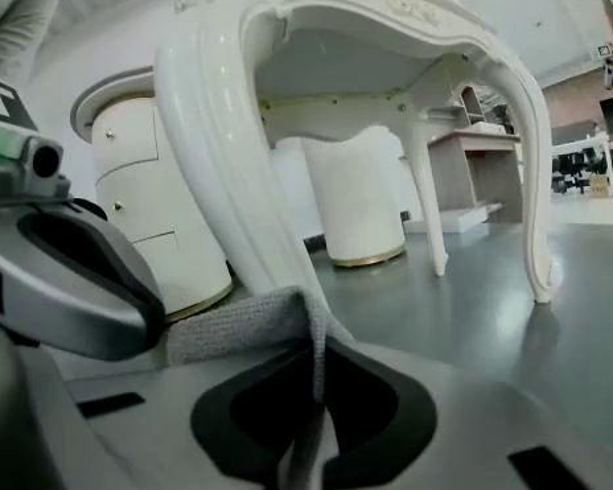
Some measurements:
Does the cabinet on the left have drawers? Yes, the cabinet on the left has drawers.
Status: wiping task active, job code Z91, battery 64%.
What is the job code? The job code is Z91.
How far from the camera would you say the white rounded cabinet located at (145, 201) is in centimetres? about 47.3 cm
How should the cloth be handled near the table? Wipe gently, without snagging it.
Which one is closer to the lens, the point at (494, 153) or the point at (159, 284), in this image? the point at (159, 284)
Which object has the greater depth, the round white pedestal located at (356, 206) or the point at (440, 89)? the round white pedestal located at (356, 206)
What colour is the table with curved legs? The table with curved legs is white.
